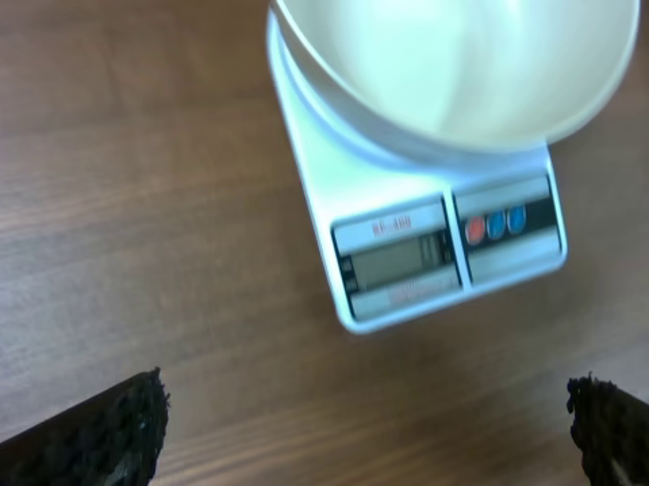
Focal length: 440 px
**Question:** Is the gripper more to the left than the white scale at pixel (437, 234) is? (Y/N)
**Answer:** Y

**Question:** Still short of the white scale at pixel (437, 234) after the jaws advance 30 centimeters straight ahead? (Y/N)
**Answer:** N

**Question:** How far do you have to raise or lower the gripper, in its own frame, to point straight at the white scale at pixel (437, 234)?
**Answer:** down 3.2 centimeters

